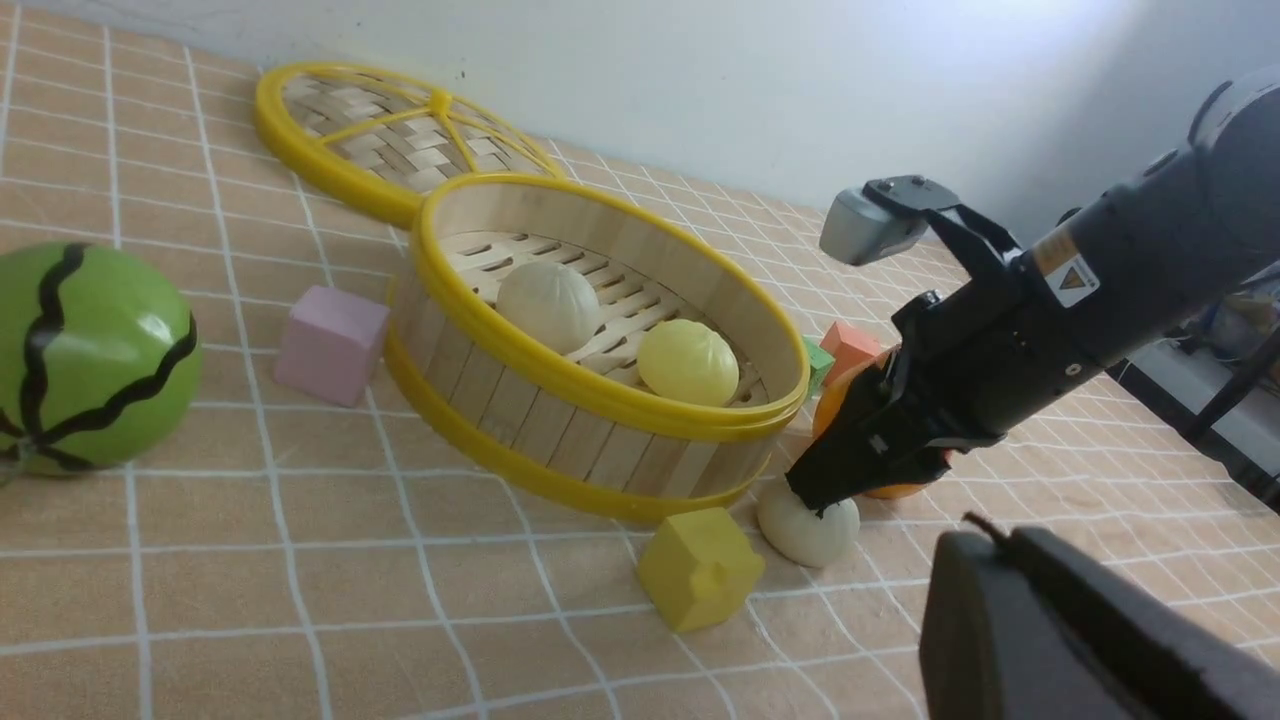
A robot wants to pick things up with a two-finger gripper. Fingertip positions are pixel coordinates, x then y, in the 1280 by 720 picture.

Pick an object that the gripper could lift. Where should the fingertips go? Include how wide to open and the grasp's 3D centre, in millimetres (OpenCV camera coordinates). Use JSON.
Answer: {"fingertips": [[636, 593], [763, 610]], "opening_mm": 63, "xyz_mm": [24, 98, 383]}

